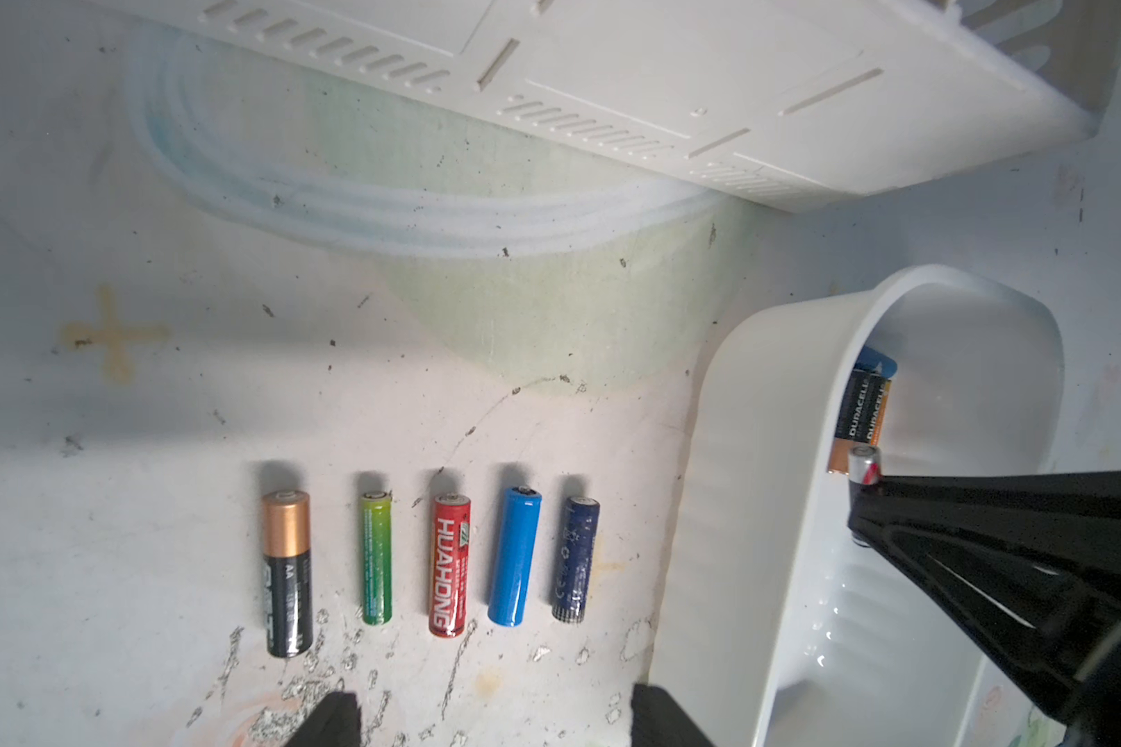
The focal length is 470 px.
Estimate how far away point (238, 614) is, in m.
0.151
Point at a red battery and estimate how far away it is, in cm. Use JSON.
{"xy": [450, 536], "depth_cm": 16.2}
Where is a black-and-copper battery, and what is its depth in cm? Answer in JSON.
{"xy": [288, 600], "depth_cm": 14.4}
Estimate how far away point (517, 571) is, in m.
0.176
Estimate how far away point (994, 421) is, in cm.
22.3
